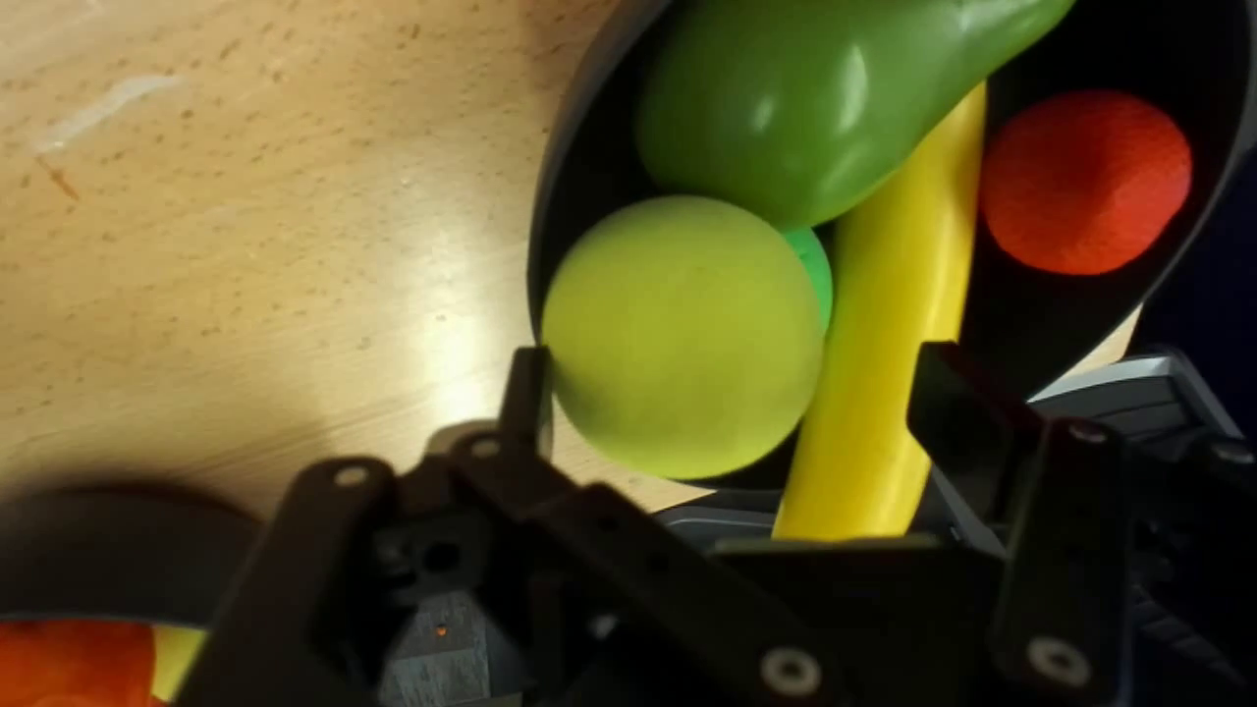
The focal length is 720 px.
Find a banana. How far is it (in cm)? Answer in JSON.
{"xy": [854, 472], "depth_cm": 20.6}
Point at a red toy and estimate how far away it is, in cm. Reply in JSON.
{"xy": [1085, 183], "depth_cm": 16.3}
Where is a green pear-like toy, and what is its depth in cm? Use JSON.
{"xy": [787, 108], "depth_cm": 15.1}
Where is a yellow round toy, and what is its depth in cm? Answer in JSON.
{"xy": [686, 334], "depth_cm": 14.7}
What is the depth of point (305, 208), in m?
0.200
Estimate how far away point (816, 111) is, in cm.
15.1
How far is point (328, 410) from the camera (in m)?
0.253
